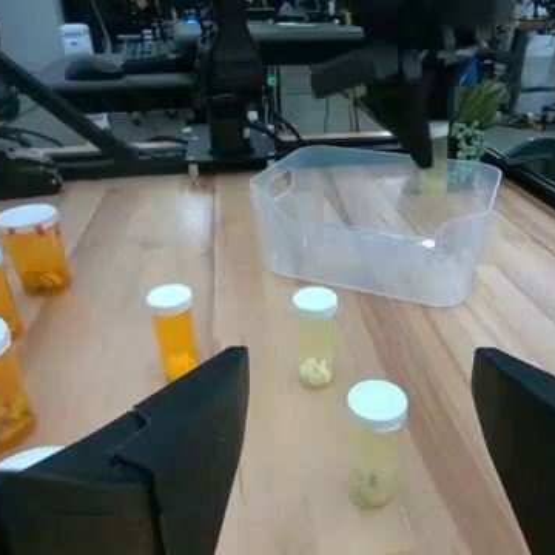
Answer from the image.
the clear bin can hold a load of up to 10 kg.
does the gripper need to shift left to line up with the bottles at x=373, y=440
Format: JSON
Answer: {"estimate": false}
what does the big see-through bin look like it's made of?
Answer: clear plastic
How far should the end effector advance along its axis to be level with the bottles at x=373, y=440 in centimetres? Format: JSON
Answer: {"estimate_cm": 9.2}
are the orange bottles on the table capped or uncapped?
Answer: they're capped with white lids.
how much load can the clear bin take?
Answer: up to 10 kg
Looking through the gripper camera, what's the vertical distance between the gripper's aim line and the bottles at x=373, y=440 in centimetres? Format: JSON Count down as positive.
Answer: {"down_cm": 9.2}
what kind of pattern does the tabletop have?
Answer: wood grain in planks
